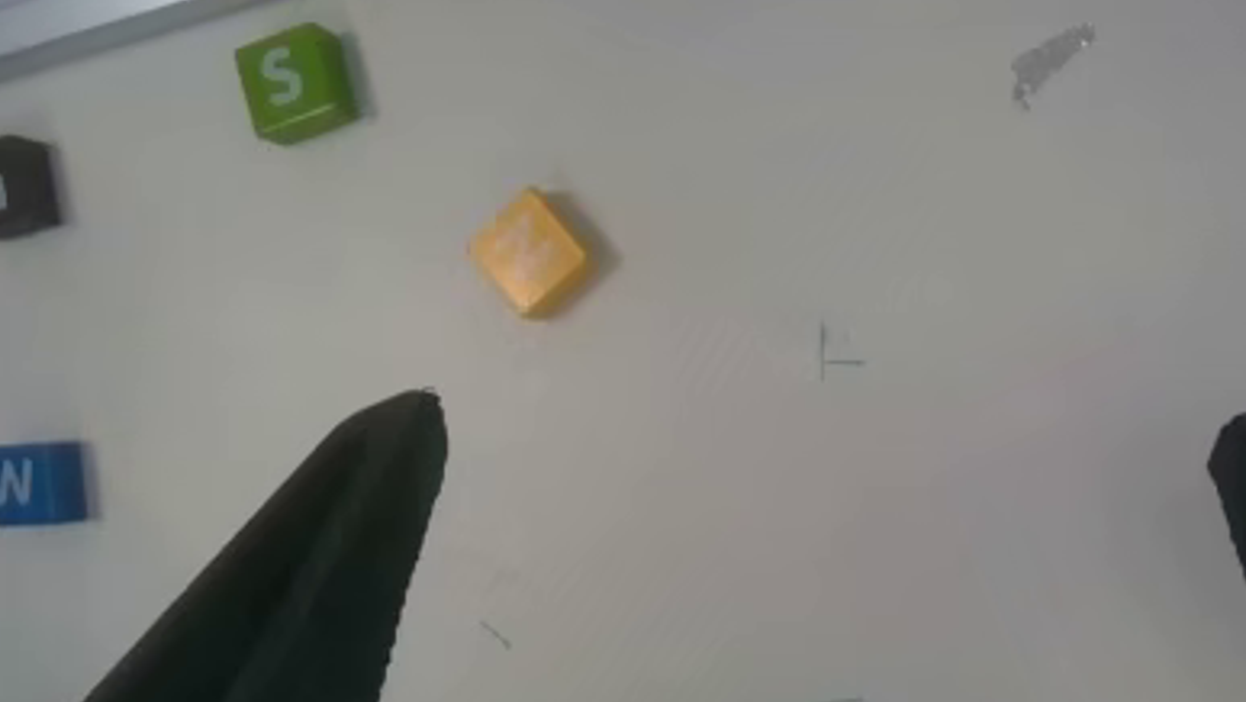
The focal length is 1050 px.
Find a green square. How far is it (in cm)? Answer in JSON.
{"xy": [291, 66], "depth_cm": 33.1}
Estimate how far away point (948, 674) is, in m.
0.329
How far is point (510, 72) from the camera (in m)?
0.337
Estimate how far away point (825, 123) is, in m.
0.321
